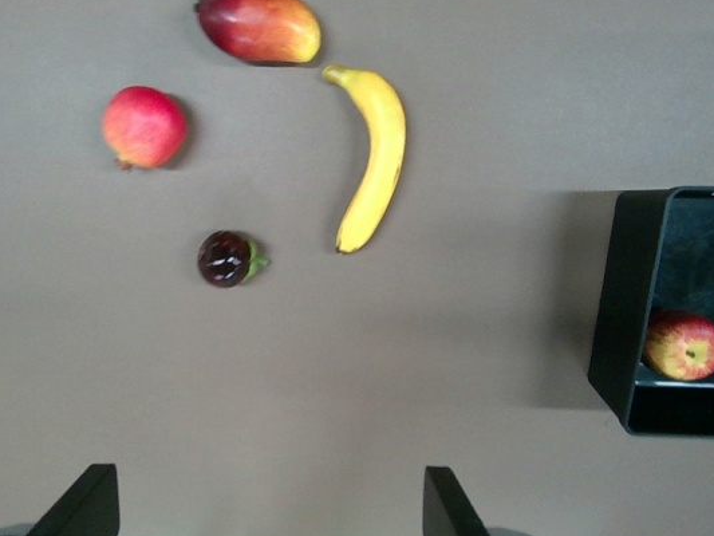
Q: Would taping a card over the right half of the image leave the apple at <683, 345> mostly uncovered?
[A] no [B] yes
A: A
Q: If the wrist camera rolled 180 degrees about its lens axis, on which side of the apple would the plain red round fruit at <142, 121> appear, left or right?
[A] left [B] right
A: B
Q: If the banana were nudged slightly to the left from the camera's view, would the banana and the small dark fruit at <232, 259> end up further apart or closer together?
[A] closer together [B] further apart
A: A
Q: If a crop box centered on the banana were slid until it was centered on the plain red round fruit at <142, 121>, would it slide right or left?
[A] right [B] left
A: B
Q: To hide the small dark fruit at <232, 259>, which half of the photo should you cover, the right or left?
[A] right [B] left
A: B
